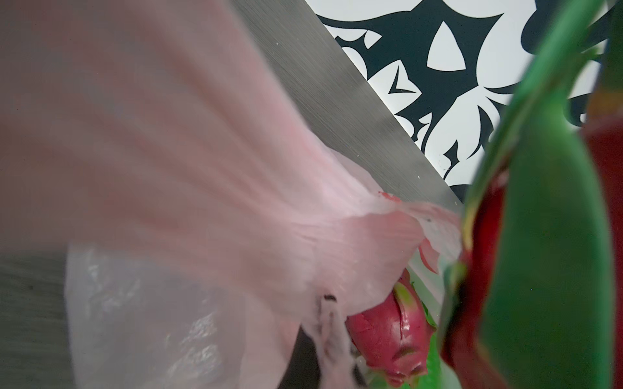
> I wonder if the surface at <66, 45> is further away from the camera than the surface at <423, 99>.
nope
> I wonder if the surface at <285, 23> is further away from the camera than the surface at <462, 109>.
nope
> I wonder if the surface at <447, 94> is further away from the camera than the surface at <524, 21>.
yep
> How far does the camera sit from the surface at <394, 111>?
around 59.6 centimeters
